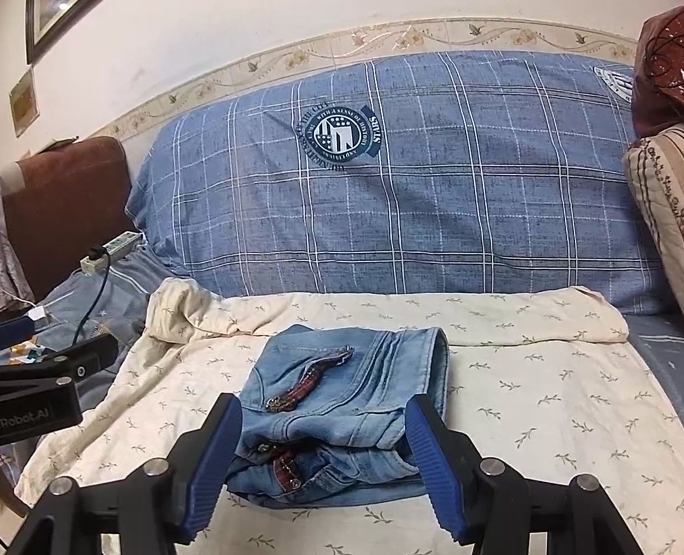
[request] Quick one: depth of the spot at 212,82 (millimetres)? No need to be exact. Return JSON.
[reply] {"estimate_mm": 856}
[request] Work out how far the spot at 349,45 is from the camera's viewpoint. [millimetres] No need to be exact. Return JSON.
[reply] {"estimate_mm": 746}
[request] Depth of the spot at 204,357 from the viewer (millimetres)? No need to be exact. Return JSON.
[reply] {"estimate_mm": 522}
[request] What's the spatial distance between the spot at 574,207 and the spot at 212,82 (millimetres)? No need to be exact. Return JSON.
[reply] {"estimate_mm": 969}
[request] How far off is the spot at 579,187 from whoever took this picture (millimetres)? No need to be exact. Return JSON.
[reply] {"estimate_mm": 475}
[request] depth from camera for the spot at 441,258
[millimetres] No need to be exact. Return JSON.
[reply] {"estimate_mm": 560}
[request] What is the depth value of the spot at 574,207 (millimetres)? No need to be exact. Return JSON.
[reply] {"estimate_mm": 482}
[request] I'd like the distance from the camera to the spot at 499,113. [millimetres] No need to be exact. Return JSON.
[reply] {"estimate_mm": 510}
